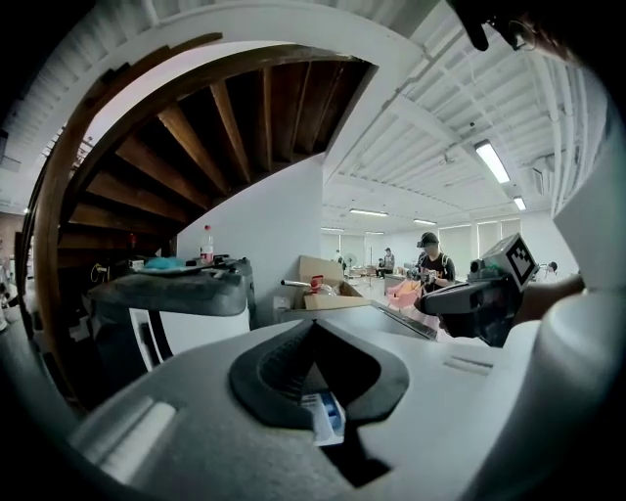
how far the surface at (x=224, y=218) from the surface at (x=377, y=243)
In meters, please. Digits only.
Answer:
5.24
So how far is the surface at (x=185, y=286) from the surface at (x=425, y=155)? In meters, please. Digits only.
Answer:
2.88
I need to know: is the surface at (x=377, y=243) nearer the camera than the surface at (x=224, y=218) is?
Answer:
no
Tell me the distance from the viewpoint to the surface at (x=425, y=155). In meters, please. Digits only.
Answer:
1.66
